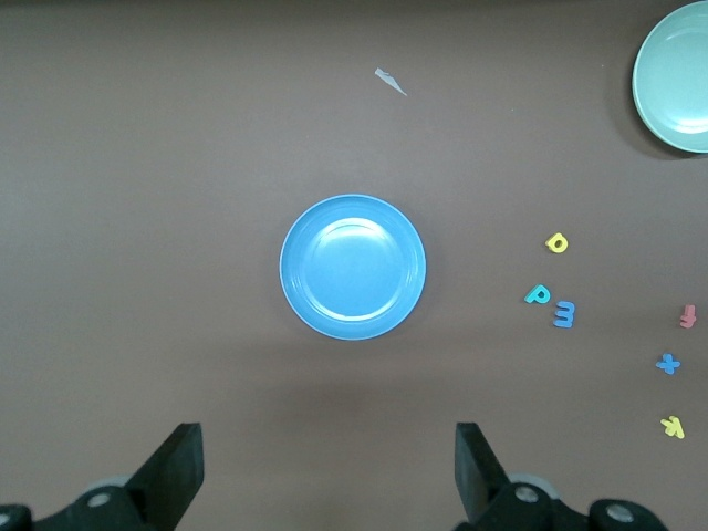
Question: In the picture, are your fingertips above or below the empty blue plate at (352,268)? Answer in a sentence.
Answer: In the picture, the fingertips are below the empty blue plate at (352,268).

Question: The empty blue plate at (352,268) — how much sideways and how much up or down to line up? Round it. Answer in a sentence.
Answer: The move is 0cm right and 3cm up.

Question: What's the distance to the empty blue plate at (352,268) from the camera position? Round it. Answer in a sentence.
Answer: That's 60cm.

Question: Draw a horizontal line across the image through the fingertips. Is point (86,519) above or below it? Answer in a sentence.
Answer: In the image, point (86,519) is below the fingertips.

